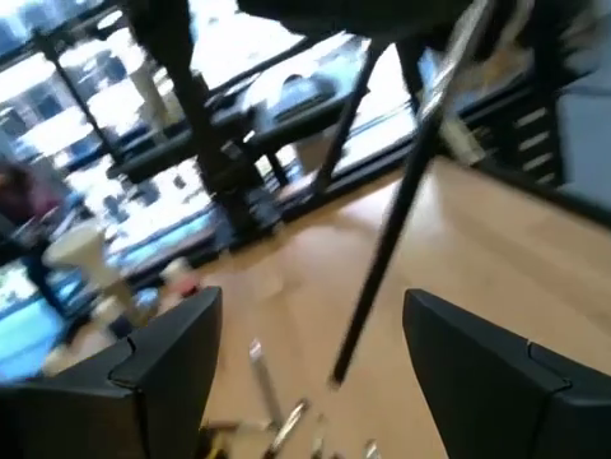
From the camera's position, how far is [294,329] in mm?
491

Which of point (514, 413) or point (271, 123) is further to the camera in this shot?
point (271, 123)

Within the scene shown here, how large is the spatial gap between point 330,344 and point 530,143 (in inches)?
22.62

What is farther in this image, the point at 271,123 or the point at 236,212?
the point at 271,123

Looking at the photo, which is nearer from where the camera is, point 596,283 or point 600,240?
point 596,283

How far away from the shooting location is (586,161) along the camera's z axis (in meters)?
2.025

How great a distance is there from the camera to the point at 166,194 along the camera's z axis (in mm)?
2764

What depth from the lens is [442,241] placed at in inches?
20.60

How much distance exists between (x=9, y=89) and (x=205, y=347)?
3.512m

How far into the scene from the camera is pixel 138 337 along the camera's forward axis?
0.237 feet

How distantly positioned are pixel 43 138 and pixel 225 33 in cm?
157.0

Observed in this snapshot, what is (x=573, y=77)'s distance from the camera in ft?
2.456

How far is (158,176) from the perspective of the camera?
1.138m

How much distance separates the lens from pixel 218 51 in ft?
10.226

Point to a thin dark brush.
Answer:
(385,242)

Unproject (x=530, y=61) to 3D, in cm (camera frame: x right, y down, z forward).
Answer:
(39.7, -29.7, 76.1)

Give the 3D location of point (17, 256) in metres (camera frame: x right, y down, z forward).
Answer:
(-1.322, 0.125, 1.777)
